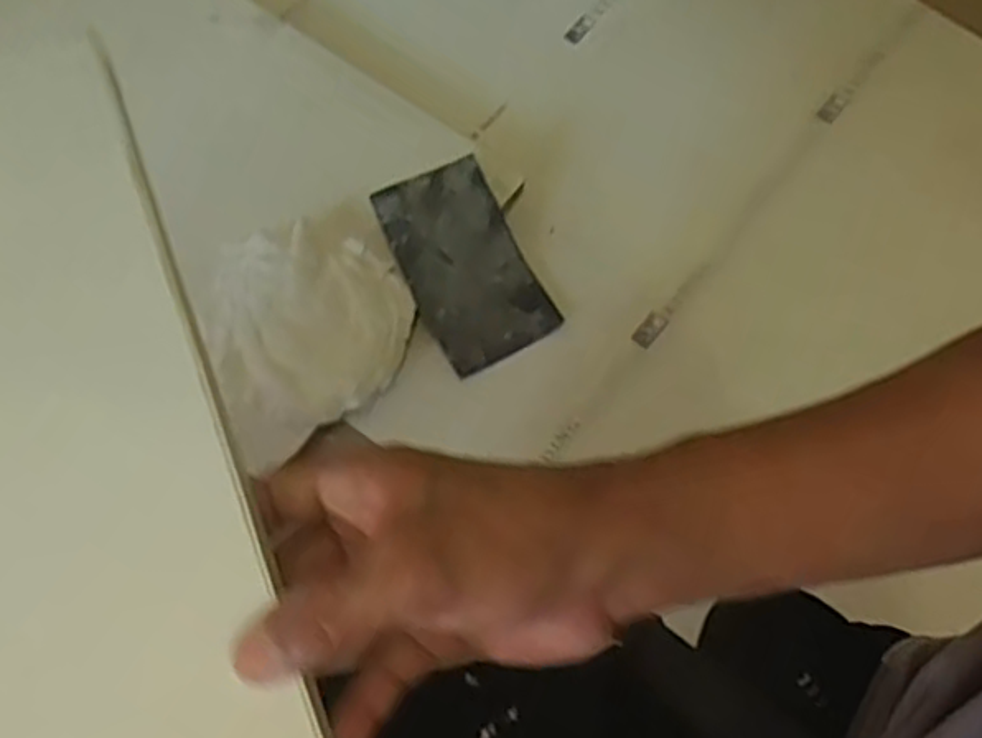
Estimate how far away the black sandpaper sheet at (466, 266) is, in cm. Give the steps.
Edge pixels: (415, 176), (511, 354)
Physical span ≈ 18.8 cm
Apparent span = √((511 − 415)² + (354 − 176)²) = 202 px
Focal length ≈ 940 px
Depth = focal length × physical span / apparent span = 940 × 18.8 / 202 = 87.5 cm
